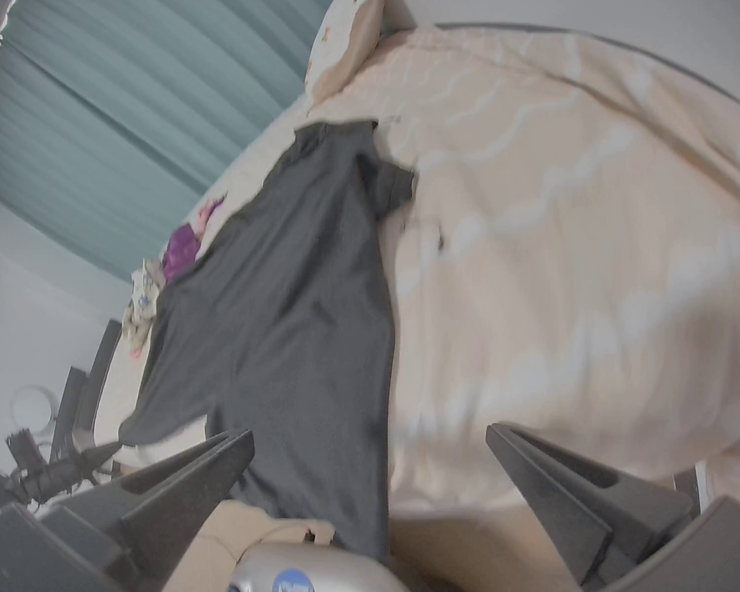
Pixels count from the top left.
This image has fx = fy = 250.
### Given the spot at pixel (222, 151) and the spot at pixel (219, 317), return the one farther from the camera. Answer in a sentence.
The spot at pixel (222, 151), it's more distant.

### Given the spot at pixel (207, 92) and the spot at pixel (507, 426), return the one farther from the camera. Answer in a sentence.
The spot at pixel (207, 92), it's more distant.

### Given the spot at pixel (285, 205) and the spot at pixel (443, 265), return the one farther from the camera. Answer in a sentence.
The spot at pixel (285, 205), it's more distant.

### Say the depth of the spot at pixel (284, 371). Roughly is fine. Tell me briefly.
About 6 inches.

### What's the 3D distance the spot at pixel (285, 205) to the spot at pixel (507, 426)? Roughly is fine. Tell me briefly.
Roughly 13 inches.

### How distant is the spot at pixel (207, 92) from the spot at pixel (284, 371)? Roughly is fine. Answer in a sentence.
I get 72 inches.

